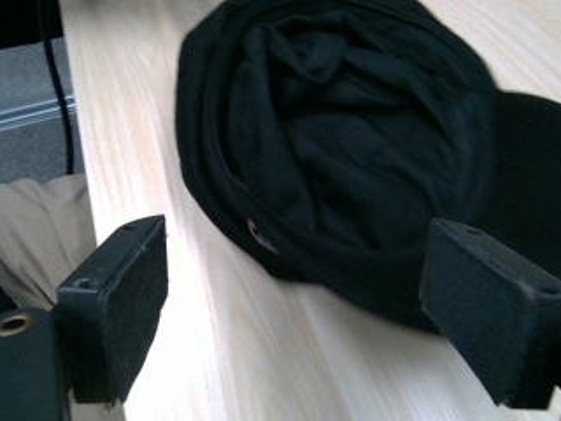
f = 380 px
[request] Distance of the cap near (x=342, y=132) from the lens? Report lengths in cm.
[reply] 25.8 centimetres
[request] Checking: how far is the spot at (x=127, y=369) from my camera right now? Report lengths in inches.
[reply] 2.9 inches
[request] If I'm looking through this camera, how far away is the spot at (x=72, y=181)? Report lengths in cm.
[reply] 37.1 centimetres
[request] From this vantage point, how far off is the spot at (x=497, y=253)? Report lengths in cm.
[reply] 8.1 centimetres
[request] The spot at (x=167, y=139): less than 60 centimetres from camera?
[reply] yes
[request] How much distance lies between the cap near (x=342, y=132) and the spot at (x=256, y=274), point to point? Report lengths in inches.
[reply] 4.3 inches
